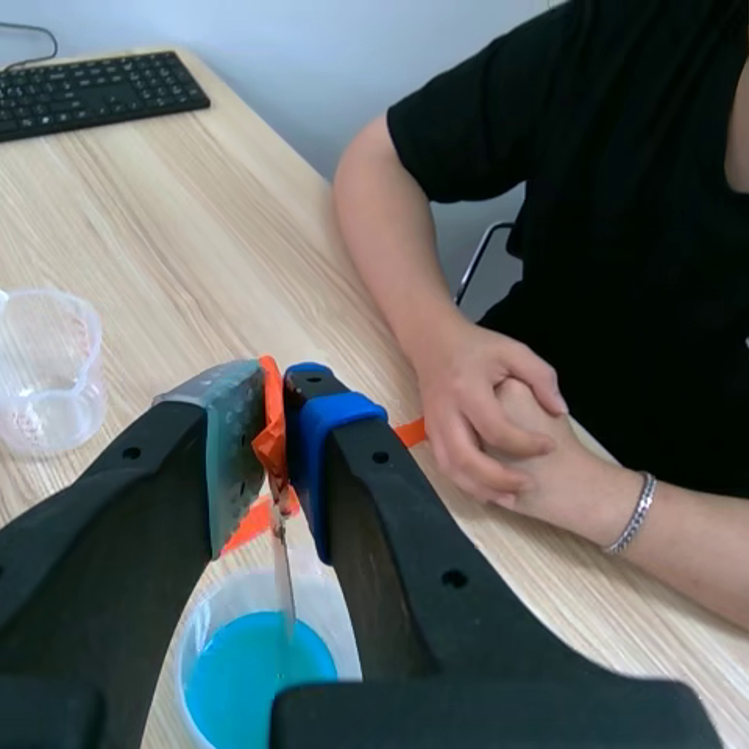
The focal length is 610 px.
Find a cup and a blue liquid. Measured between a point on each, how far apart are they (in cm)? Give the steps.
Cup: at (21, 350), depth ~ 43.1 cm
Blue liquid: at (247, 663), depth ~ 34.7 cm
Offset across the image ~ 25.1 cm
Depth offset = 43.1 - 34.7 = 8.4 cm
Total distance = sqrt(offset across the image**2 + depth offset**2) = sqrt(25.1**2 + 8.4**2) = 26.5 cm
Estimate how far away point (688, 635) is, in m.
0.419
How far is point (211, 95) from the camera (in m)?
0.764
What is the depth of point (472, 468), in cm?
42.2
